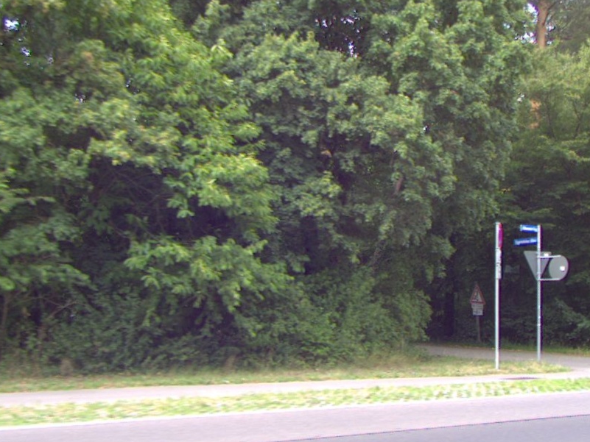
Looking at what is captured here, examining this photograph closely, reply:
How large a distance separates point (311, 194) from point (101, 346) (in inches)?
217

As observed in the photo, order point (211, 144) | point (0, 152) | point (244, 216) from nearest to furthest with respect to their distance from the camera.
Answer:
point (0, 152), point (211, 144), point (244, 216)

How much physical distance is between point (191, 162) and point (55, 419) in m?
7.51

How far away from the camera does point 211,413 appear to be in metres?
8.20

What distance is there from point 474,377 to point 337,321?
14.8 ft

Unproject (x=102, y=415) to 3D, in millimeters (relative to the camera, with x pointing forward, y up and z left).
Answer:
(7879, -2098, 2176)

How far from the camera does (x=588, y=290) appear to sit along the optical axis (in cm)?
2637

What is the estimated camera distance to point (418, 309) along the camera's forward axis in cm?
2102

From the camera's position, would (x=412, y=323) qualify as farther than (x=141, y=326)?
Yes

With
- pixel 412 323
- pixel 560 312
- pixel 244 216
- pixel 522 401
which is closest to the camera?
pixel 522 401

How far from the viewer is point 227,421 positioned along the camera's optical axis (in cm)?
769

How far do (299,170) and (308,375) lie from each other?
489 cm

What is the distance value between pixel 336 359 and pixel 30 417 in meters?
9.74

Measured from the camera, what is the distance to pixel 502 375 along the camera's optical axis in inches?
547

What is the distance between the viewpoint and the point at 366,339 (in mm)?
17878

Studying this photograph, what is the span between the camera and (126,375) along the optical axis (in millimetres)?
12794

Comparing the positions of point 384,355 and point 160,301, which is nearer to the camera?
point 160,301

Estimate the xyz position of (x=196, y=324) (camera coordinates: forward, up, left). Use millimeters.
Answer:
(16316, -2275, 2267)

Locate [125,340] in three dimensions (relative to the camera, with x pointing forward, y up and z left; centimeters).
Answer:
(1396, -225, 335)

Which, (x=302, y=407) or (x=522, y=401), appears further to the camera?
(x=522, y=401)

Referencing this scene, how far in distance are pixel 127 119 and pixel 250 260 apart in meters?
3.52

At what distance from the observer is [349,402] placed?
928cm

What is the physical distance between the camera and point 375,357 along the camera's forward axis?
17642 millimetres
